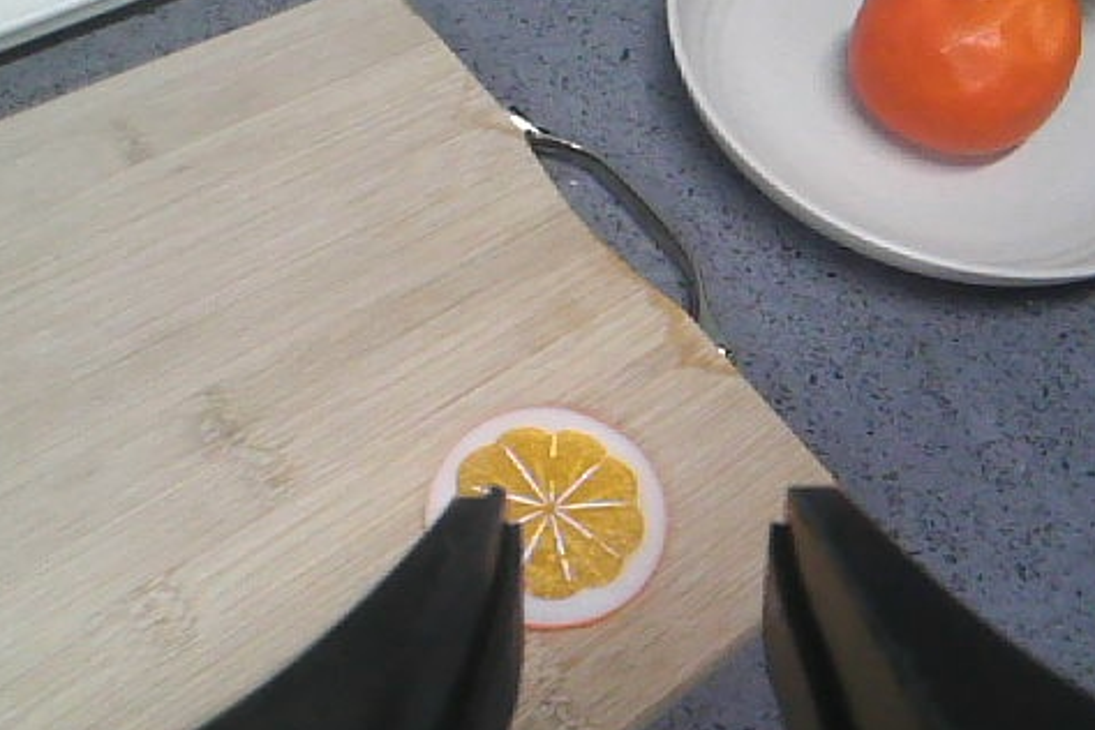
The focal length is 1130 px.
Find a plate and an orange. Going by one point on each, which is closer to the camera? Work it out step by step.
Plate: pixel (761, 5), depth: about 41.4 cm
Orange: pixel (966, 42), depth: about 35.3 cm
Depths: 35.3 < 41.4
Closer: orange
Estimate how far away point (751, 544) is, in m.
0.28
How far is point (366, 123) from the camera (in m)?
0.34
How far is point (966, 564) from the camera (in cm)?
30.4
